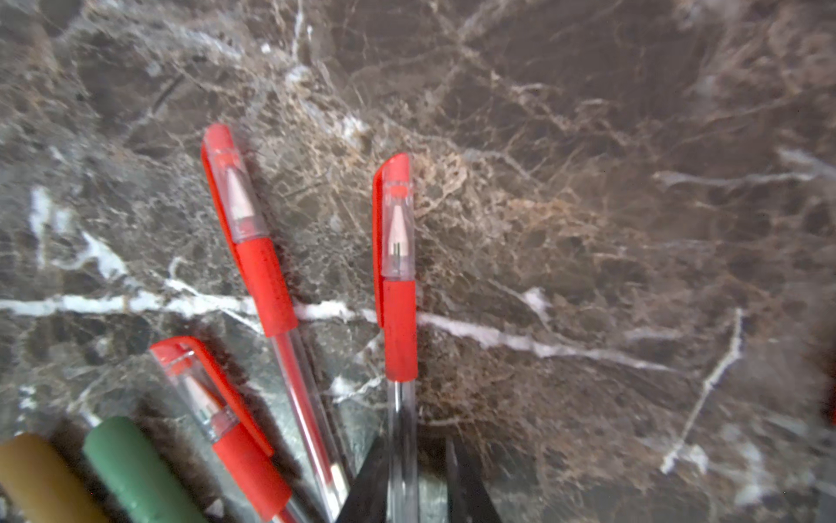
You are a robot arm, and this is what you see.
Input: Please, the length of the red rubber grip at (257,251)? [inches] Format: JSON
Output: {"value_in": 1.2}
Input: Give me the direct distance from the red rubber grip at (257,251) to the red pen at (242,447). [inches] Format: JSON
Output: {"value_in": 2.4}
